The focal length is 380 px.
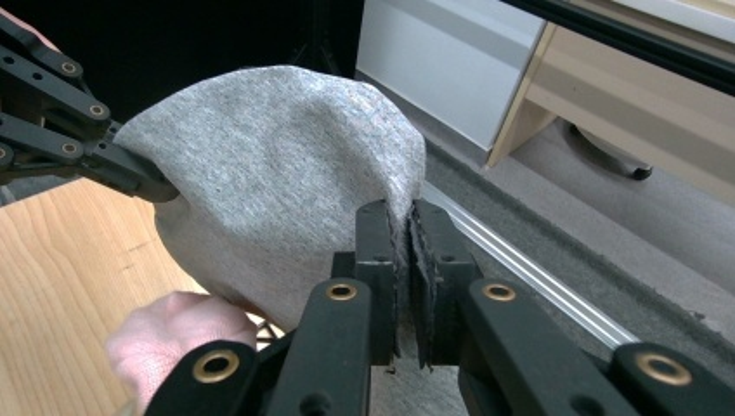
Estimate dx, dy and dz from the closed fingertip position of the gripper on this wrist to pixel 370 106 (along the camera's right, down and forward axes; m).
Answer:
(-0.008, -0.040, 0.012)

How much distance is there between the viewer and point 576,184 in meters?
1.482

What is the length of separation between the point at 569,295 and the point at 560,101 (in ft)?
2.004

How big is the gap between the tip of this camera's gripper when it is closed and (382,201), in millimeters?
10

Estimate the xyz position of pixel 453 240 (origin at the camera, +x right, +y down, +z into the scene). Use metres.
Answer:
(0.020, 0.007, 0.087)

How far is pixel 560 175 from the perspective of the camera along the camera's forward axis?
1511mm

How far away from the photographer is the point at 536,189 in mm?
1440

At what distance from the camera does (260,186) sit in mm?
149

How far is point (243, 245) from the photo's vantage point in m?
0.161

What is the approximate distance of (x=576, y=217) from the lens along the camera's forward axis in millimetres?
1359

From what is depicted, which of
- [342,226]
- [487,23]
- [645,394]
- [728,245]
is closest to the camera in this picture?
[645,394]

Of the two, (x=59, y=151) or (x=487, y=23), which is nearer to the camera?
(x=59, y=151)

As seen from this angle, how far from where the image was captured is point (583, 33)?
0.776 metres

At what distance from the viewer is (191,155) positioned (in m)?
0.159

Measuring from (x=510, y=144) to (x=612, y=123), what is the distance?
426 mm

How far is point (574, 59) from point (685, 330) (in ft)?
2.821

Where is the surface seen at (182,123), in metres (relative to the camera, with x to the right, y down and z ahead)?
(-0.077, -0.035, 0.158)

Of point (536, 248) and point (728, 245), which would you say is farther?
point (728, 245)

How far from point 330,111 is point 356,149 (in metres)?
0.016

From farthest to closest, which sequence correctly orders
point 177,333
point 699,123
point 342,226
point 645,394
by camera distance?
point 699,123, point 177,333, point 342,226, point 645,394

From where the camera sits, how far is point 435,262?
0.258 ft

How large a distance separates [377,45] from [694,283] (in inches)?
56.93

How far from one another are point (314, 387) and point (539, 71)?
1.373 m

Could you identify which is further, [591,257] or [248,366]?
[591,257]

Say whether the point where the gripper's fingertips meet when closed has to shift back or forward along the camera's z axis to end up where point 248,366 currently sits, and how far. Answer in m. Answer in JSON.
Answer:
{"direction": "back", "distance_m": 0.057}

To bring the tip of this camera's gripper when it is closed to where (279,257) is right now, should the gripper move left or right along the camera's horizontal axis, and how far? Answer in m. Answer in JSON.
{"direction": "left", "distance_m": 0.044}

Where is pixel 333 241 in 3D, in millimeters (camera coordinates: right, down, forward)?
(-12, 12, 137)
